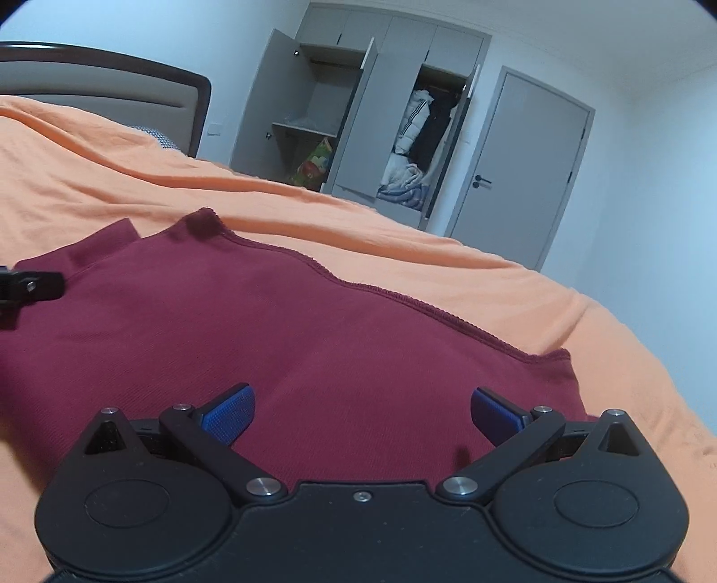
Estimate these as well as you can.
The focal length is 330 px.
Determine whether the spot at pixel (290, 96) or the spot at pixel (609, 379) is closer to the camera.
(1) the spot at pixel (609, 379) (2) the spot at pixel (290, 96)
(1)
How much distance separates the camera from the spot at pixel (510, 119)?
(1) 2 feet (2) 7 feet (3) 4 feet
(2)
What's the distance from my viewpoint to the spot at pixel (398, 141)?
(1) 14 feet (2) 8 feet
(2)
How far from the camera would you say the spot at pixel (507, 132) is?
(1) 12 feet (2) 7 feet (3) 5 feet
(2)
distance from camera to the spot at pixel (535, 62)?
(1) 3 feet (2) 6 feet (3) 1 foot
(2)
The spot at pixel (601, 247): less than 10 feet from camera?
(1) Yes (2) No
(1)
